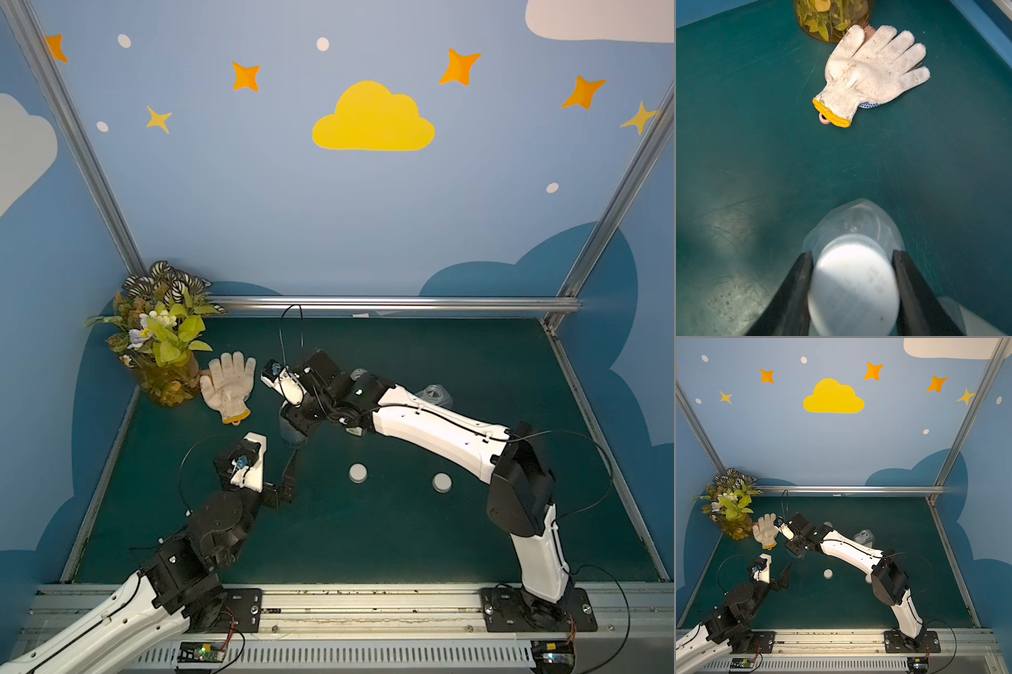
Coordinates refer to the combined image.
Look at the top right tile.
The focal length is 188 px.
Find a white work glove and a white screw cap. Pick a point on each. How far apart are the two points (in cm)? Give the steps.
White work glove: at (870, 76), depth ~ 29.7 cm
White screw cap: at (853, 287), depth ~ 7.8 cm
Difference in the image plane ~ 17.3 cm
Depth difference = 29.7 - 7.8 = 21.9 cm
Straight-line distance = sqrt(difference in the image plane**2 + depth difference**2) = sqrt(17.3**2 + 21.9**2) = 27.9 cm
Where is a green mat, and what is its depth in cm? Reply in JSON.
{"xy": [694, 146], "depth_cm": 26.9}
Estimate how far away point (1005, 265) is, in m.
0.258
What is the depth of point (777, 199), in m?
0.258
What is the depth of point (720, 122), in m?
0.282
